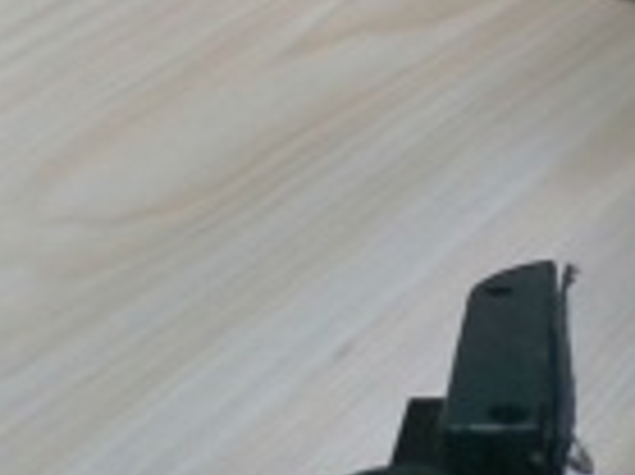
Find which of the point at (418, 244) and the point at (226, 52) lies farther from the camera.
The point at (226, 52).
What's the distance from my viewpoint to the point at (180, 290) in inches? A rough figure will do.
9 inches.
Is the point at (253, 38) further back in the scene than the point at (38, 344)? True or false?
True.
Distance of the point at (605, 116) from camera < 7 inches? True or false?
False.
Give me the depth of the point at (500, 198). [inches] A rough figure will do.
9 inches.
how far away is the point at (38, 344) from the point at (500, 198)
[inches] A rough figure will do.
4 inches.
What's the 3D distance the point at (180, 290) to the point at (605, 116) in inches? A rough figure will do.
4 inches.
